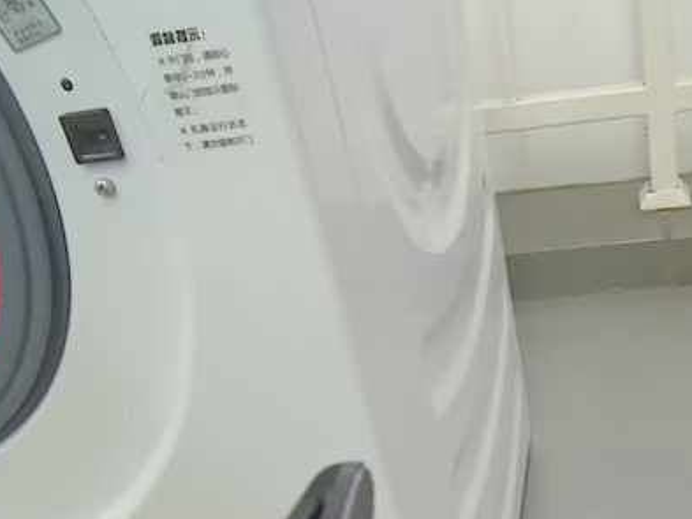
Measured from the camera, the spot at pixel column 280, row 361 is 16 in away.
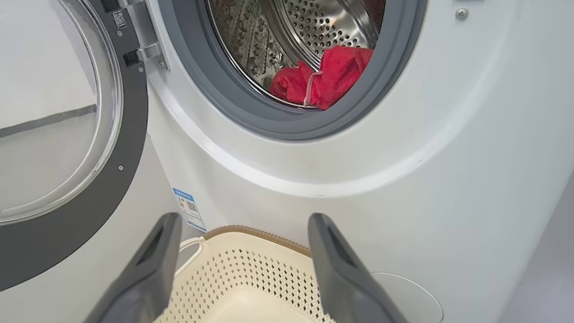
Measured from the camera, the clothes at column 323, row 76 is 17 in away.
